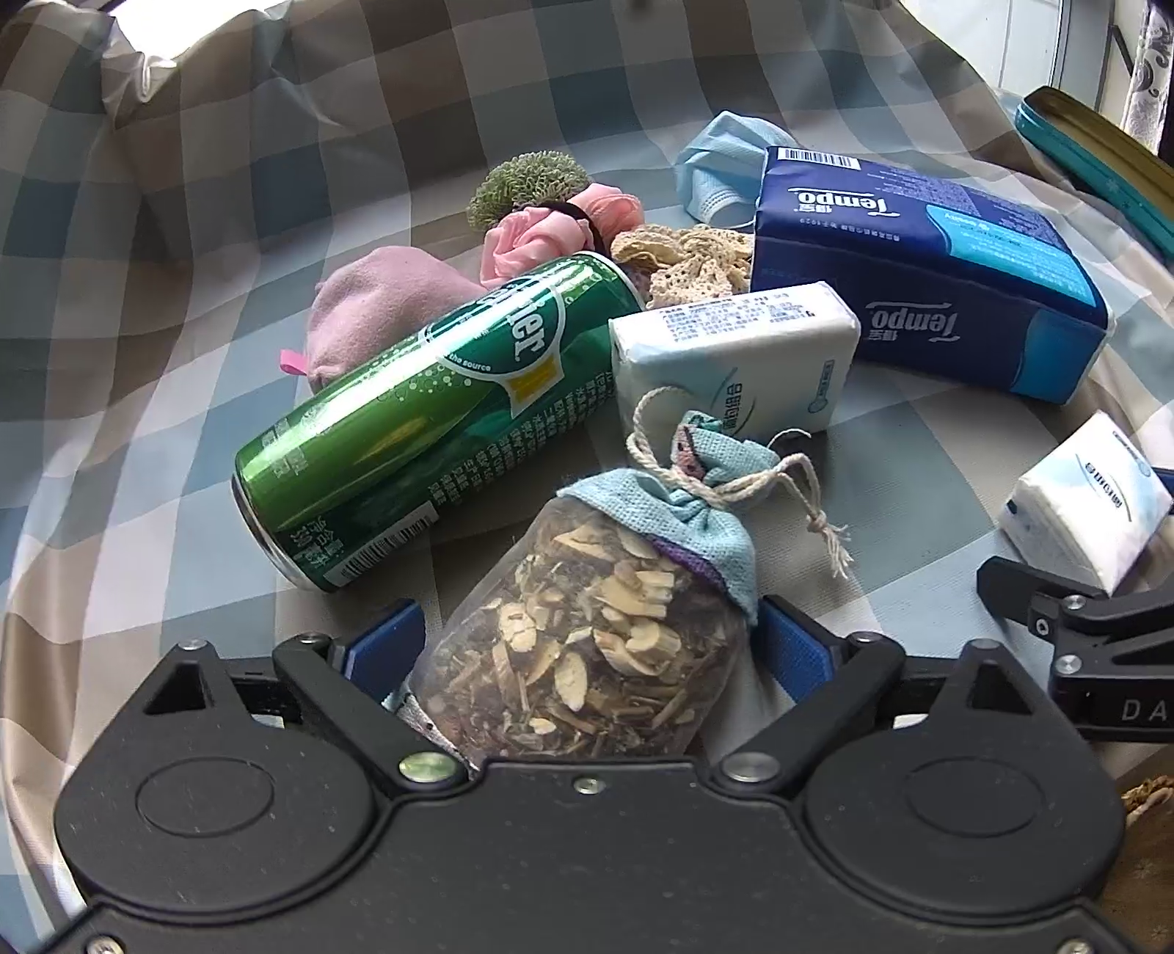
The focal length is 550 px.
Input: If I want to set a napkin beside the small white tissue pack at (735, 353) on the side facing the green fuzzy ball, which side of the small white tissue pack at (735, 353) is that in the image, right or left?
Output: left
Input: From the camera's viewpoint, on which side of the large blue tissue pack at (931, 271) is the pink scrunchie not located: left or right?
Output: right
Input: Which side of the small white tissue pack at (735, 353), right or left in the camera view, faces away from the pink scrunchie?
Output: right
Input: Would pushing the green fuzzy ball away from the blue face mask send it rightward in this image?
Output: no
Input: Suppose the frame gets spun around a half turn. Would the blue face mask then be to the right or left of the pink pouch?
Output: left
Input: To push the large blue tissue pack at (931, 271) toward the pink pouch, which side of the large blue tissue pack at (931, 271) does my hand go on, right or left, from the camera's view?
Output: right
